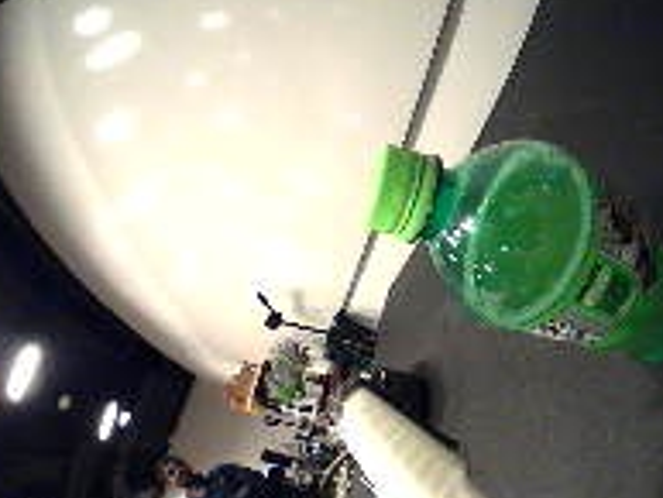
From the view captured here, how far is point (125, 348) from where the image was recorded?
4.057 metres

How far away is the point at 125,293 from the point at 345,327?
2.441m

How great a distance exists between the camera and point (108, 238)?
1.494m

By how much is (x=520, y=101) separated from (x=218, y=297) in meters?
1.756

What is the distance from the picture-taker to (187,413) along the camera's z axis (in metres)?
5.426

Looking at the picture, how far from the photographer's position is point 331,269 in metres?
1.091

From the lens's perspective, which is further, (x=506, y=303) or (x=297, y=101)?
(x=297, y=101)

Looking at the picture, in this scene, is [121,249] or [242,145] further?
[121,249]

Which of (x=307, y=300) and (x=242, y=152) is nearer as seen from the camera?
(x=242, y=152)

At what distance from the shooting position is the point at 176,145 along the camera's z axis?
80.1 centimetres

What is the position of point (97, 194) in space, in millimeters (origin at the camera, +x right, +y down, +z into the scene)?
(-1276, -329, 1134)

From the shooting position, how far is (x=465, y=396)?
31.4 cm

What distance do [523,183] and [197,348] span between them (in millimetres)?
3679

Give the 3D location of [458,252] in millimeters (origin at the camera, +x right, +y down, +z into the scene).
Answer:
(38, 1, 73)

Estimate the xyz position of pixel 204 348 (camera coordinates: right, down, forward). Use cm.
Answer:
(-153.5, 117.6, 283.9)

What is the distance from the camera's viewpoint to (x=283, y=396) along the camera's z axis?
4.853ft

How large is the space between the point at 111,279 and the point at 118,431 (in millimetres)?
4128

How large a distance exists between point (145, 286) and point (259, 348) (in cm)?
113.5

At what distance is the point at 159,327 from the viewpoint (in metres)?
2.851

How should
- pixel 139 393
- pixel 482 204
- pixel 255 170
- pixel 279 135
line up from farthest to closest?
1. pixel 139 393
2. pixel 255 170
3. pixel 279 135
4. pixel 482 204

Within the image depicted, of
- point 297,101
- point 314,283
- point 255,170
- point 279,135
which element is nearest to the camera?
point 297,101

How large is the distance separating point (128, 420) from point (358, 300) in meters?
6.006

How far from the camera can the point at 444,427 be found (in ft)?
1.077
